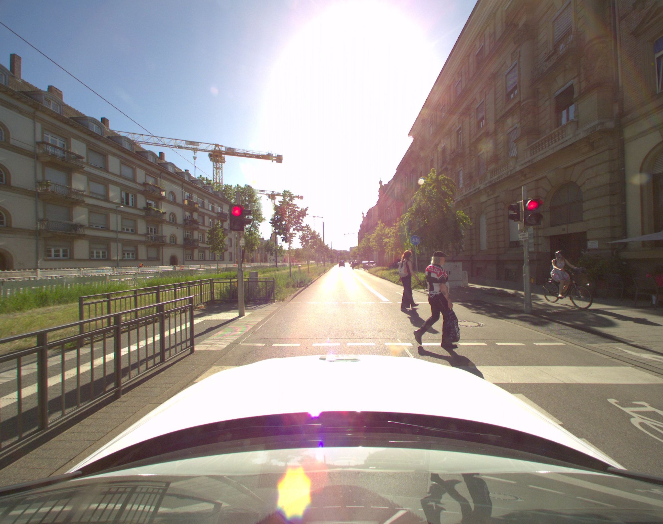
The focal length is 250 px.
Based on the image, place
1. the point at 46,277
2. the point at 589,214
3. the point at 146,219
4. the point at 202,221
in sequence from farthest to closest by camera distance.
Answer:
the point at 202,221, the point at 146,219, the point at 46,277, the point at 589,214

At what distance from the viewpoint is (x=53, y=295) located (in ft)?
35.6

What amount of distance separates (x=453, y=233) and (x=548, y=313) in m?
10.4

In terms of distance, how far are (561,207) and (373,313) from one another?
38.3ft

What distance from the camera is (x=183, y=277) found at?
2204cm

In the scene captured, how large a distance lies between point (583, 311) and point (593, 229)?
568cm

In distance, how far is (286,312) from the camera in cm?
771

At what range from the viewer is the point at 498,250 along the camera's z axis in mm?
16420

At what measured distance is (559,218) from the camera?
40.2 feet

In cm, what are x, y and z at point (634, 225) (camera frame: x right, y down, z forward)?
(1067, -123, 888)

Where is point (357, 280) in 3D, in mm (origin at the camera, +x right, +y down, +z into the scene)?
(1846, 1660, 21521)

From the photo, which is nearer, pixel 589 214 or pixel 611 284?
pixel 611 284

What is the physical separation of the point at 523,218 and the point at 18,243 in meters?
35.8

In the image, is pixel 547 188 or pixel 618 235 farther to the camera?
pixel 547 188

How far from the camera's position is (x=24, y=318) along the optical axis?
309 inches

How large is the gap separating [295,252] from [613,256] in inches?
2797

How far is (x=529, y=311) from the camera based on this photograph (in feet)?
23.2

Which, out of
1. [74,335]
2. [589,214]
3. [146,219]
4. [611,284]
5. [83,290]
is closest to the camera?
[74,335]

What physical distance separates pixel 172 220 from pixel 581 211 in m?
44.5

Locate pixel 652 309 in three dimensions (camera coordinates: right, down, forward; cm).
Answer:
(851, 129, 666)

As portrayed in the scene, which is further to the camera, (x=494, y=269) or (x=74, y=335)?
(x=494, y=269)

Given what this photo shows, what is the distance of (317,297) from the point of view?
10.9 m

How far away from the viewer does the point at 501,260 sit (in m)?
16.4
